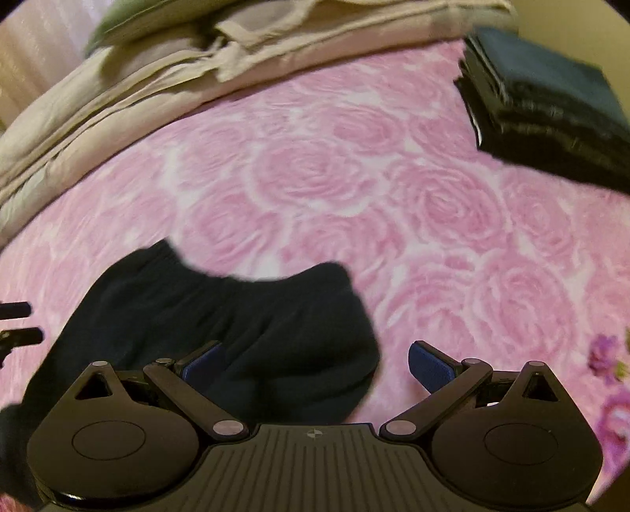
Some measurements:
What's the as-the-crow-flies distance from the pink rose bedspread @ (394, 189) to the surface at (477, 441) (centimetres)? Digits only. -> 26.6
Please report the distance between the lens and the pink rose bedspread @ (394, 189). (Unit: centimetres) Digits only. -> 28.1
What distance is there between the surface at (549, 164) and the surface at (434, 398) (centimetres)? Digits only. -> 37.2
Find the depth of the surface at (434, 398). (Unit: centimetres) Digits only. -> 6.8
